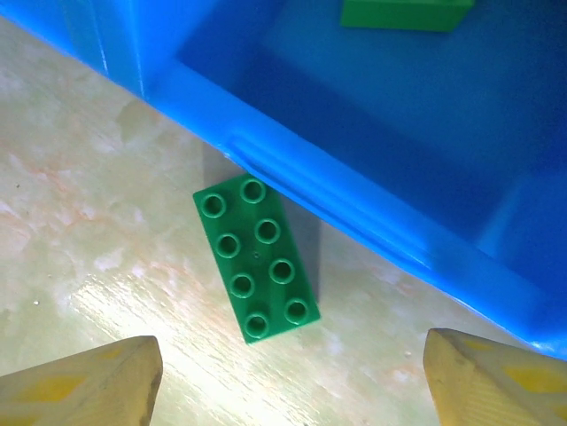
Prompt: How much is the width of the green lego at 241,212 in inches?
Response: 1.2

Prompt: So how long's the green lego at 241,212 in inches?
Response: 2.4

Prompt: Let me know the depth of the blue tray. Give it in inches.
Response: 5.8

